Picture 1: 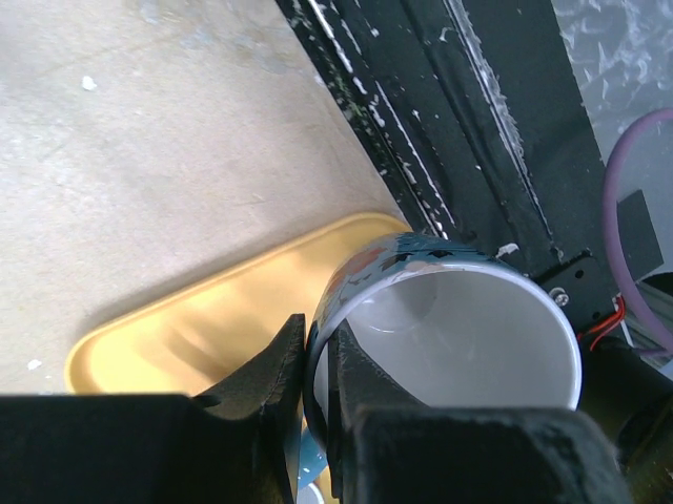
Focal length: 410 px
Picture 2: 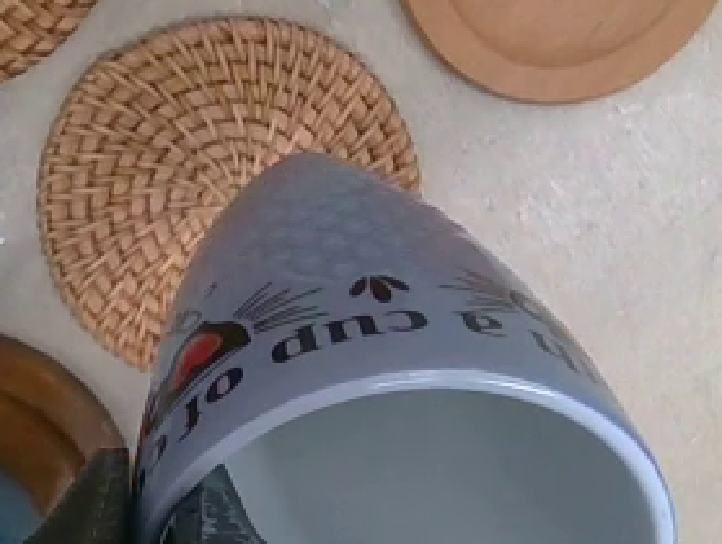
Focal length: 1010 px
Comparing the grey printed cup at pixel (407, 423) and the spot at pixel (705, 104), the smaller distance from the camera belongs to the grey printed cup at pixel (407, 423).
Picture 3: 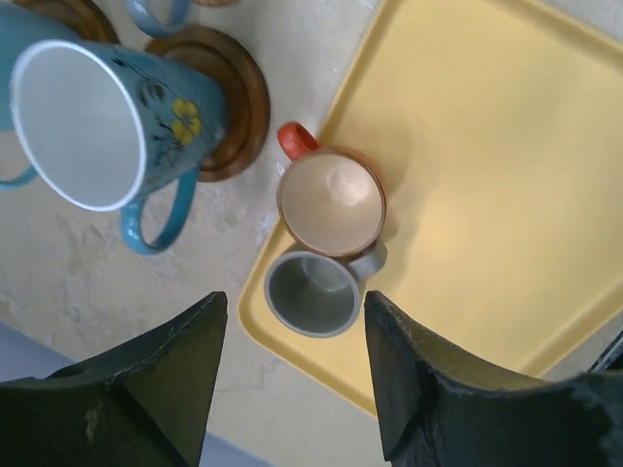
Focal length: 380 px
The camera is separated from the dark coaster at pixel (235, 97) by 26.1cm.
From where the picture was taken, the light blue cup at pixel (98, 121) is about 22.9cm away.
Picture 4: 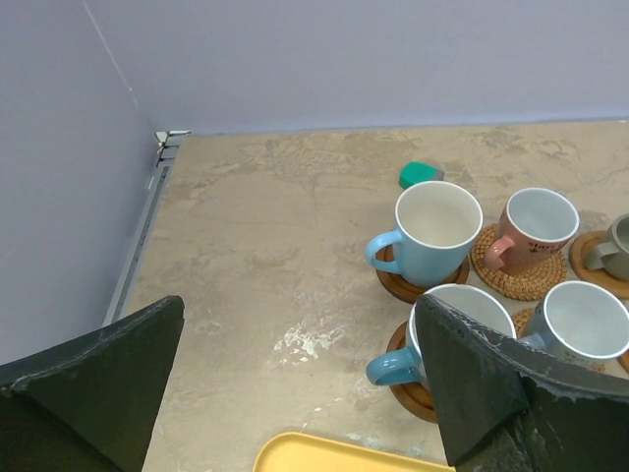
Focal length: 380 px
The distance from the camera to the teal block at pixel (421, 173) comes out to 52.0cm.
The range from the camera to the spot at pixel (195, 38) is 52.2cm.
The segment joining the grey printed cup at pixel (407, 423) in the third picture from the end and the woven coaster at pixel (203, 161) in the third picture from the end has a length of 10.5cm.
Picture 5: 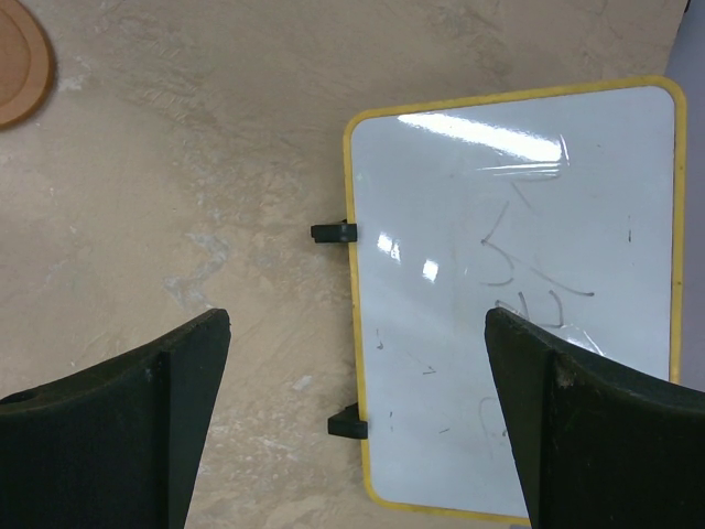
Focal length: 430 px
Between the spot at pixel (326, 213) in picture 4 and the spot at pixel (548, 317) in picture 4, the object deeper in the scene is the spot at pixel (326, 213) in picture 4.
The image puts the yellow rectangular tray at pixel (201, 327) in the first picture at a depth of 24.7cm.
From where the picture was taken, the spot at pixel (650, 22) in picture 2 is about 27.1cm away.
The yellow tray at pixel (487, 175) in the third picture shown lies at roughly 23.8cm from the camera.
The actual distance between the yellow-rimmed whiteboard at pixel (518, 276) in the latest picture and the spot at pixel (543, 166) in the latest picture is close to 7.2cm.
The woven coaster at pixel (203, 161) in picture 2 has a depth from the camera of 25.4cm.
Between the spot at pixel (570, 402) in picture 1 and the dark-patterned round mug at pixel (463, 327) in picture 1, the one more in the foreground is the spot at pixel (570, 402) in picture 1.
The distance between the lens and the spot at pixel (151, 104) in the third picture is 17.8cm.
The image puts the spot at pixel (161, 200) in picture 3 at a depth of 32.9cm.
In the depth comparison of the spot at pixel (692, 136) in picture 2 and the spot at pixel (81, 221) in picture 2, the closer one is the spot at pixel (81, 221) in picture 2.
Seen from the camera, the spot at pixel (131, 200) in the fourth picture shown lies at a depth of 57.0cm.
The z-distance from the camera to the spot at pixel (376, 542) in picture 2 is 16.9cm.
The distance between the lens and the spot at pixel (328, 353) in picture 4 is 41.2cm.
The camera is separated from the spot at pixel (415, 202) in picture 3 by 25.9cm.
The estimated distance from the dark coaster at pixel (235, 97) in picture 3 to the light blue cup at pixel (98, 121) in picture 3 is 8.7cm.
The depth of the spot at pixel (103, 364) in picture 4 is 9.1cm.
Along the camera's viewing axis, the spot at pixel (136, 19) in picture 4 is 50.2cm out.
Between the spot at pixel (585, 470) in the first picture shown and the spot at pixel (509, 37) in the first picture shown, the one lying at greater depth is the spot at pixel (509, 37) in the first picture shown.
